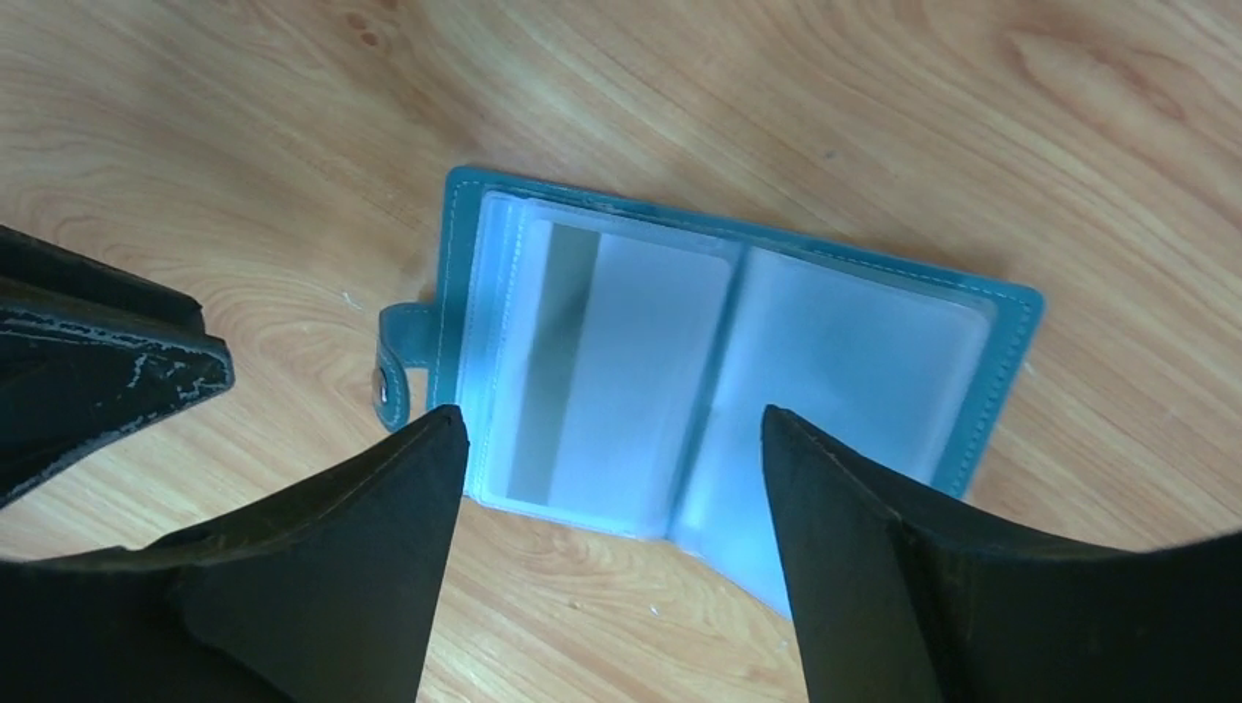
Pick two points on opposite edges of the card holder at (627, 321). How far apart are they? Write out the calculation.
Actual span ≈ 17.2 cm
Opposite edges: (380, 330), (974, 467)
Span in the image = √((974 − 380)² + (467 − 330)²) = 610 px
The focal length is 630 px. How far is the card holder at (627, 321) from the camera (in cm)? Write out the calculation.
Depth = focal length × actual span ÷ span in the image = 630 × 17.2 ÷ 610 = 17.8 cm
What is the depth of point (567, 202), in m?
0.173
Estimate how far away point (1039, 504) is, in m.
0.188
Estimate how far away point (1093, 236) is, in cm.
16.3
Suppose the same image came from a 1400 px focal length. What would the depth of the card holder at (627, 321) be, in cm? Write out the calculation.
Depth = focal length × actual span ÷ span in the image = 1400 × 17.2 ÷ 610 = 39.5 cm
